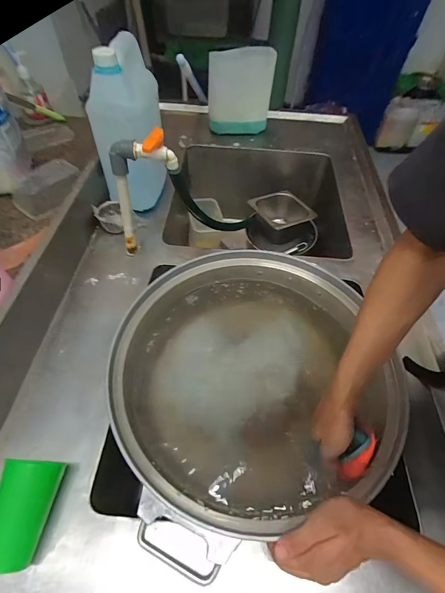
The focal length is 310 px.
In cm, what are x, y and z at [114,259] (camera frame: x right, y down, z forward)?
(-23.6, -8.1, 67.6)

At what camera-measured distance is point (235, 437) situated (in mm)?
550

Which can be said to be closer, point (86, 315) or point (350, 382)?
point (350, 382)

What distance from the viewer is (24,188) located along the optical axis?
2.380 feet

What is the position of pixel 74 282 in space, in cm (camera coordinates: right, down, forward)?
(-30.2, -2.8, 62.8)

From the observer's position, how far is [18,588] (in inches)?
14.49

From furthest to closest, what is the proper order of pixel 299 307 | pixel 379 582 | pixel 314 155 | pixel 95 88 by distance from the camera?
pixel 314 155 > pixel 299 307 > pixel 95 88 > pixel 379 582

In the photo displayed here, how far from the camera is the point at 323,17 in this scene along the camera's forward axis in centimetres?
172.3

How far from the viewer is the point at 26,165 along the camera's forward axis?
2.405 feet

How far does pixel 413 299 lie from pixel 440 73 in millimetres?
2616

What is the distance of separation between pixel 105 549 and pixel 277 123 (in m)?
1.166

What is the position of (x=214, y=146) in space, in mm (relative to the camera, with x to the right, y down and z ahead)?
(-26, -479, 982)

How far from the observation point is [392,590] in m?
0.386

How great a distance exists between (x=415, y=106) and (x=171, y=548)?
287.4 centimetres

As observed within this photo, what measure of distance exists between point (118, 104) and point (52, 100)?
112.1cm

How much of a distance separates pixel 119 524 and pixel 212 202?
0.840m

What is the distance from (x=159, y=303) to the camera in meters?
0.630

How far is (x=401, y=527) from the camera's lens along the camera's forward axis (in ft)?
1.101

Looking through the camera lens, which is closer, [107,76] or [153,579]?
[153,579]

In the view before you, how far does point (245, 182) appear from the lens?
1054 mm

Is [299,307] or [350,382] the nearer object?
[350,382]

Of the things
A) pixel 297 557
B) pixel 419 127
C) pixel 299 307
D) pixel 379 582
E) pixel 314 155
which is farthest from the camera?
pixel 419 127

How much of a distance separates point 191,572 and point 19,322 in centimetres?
53.1
